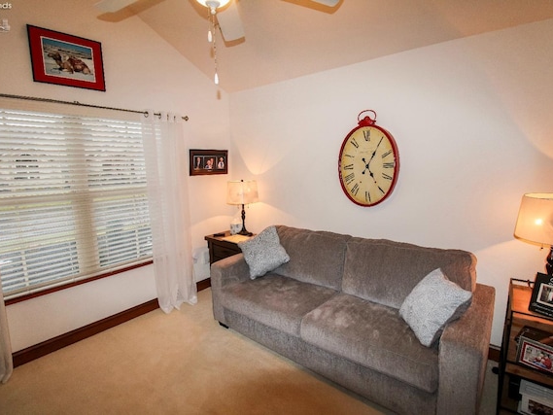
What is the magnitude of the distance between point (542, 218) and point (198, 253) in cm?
324

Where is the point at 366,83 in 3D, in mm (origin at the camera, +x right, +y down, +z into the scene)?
(805, -1106, 2650)

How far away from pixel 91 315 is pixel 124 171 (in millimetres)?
1372

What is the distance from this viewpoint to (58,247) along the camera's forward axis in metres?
2.59

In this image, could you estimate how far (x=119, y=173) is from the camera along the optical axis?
9.57ft

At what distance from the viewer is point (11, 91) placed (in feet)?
7.49

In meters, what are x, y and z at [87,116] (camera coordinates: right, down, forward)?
(-1.63, -0.79, 2.65)

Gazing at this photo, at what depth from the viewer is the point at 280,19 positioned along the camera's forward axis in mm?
2430

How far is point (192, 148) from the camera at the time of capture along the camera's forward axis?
3.49m

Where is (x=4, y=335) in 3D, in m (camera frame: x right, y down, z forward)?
(-1.97, 0.93, 2.24)

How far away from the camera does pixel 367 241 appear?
8.29 feet

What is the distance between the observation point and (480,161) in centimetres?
218

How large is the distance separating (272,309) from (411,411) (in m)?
1.07

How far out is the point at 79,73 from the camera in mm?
2593

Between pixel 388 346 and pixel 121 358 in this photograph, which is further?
pixel 121 358

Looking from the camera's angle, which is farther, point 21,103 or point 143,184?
point 143,184

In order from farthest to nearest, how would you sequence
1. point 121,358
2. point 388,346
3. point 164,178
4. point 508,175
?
point 164,178 > point 121,358 > point 508,175 > point 388,346

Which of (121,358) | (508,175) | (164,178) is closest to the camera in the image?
(508,175)

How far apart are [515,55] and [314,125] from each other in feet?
5.41

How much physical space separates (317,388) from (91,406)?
4.85ft

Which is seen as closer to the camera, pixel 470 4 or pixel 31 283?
pixel 470 4

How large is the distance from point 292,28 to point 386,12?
2.51 ft

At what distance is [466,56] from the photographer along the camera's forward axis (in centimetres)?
214
